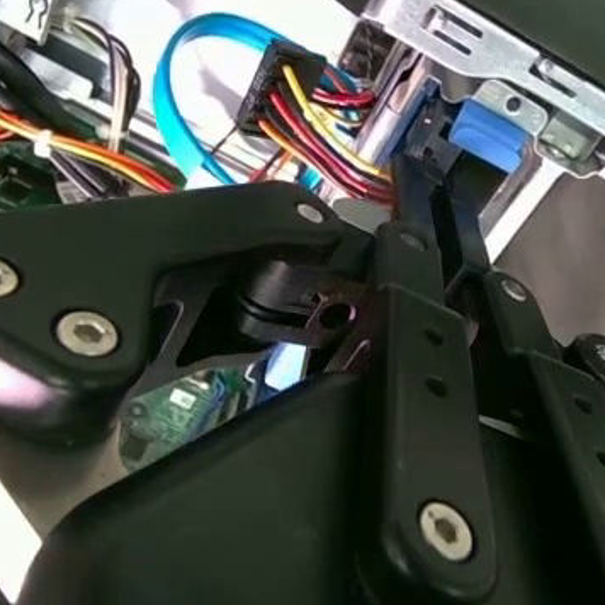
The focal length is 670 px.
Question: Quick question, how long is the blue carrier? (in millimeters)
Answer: 17 mm

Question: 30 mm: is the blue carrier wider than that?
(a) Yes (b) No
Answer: b

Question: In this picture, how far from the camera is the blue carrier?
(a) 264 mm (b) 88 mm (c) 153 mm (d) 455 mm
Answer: c

